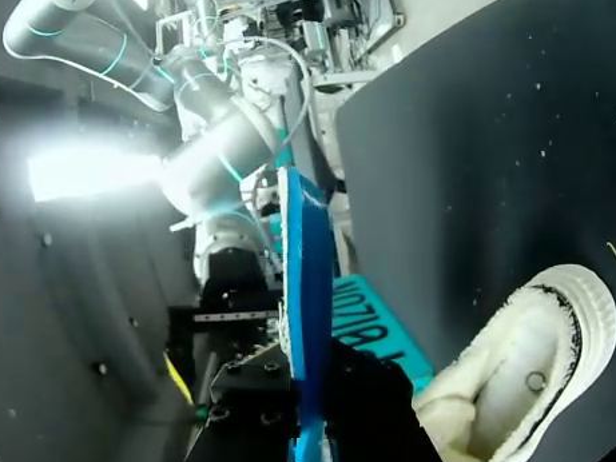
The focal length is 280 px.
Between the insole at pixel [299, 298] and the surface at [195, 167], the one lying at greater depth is the surface at [195, 167].
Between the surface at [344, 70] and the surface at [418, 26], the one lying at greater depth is the surface at [344, 70].
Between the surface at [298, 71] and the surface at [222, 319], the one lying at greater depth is the surface at [298, 71].
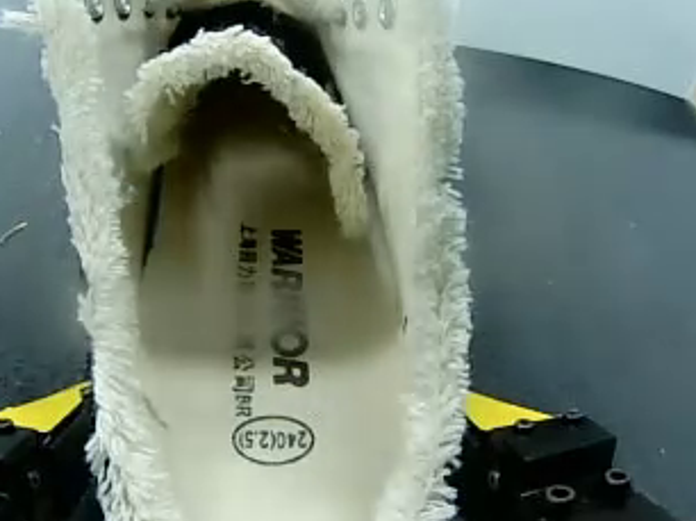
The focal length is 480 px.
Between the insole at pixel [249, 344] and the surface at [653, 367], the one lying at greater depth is the surface at [653, 367].
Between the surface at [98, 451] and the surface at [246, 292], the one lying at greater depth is the surface at [246, 292].
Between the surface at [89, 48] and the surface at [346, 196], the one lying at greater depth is the surface at [346, 196].
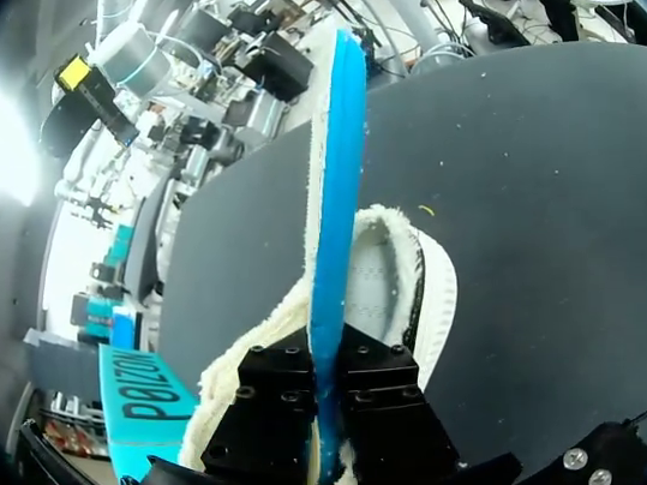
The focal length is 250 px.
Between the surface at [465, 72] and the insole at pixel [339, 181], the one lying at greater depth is the surface at [465, 72].
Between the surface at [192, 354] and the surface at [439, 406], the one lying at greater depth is the surface at [192, 354].
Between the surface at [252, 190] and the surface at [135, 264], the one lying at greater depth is the surface at [135, 264].
